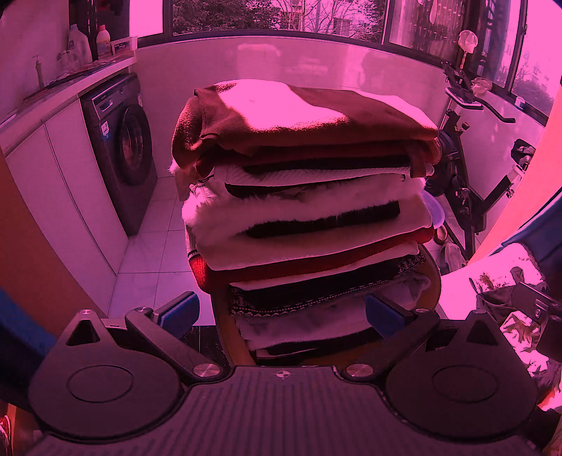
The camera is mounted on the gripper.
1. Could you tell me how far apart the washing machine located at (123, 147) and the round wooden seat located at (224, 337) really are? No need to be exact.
~117 cm.
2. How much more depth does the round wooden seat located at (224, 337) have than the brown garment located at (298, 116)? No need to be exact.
~8 cm.
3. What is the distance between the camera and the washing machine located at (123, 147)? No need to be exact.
~112 cm.
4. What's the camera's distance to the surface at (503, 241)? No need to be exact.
~77 cm.
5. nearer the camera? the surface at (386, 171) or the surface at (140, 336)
The surface at (140, 336).
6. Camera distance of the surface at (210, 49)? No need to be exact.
~126 cm.
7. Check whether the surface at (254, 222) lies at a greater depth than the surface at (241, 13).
No.
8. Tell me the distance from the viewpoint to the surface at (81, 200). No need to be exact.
~85 cm.
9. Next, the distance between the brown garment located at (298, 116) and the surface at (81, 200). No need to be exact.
~98 cm.
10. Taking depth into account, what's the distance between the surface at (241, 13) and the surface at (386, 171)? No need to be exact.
~155 cm.
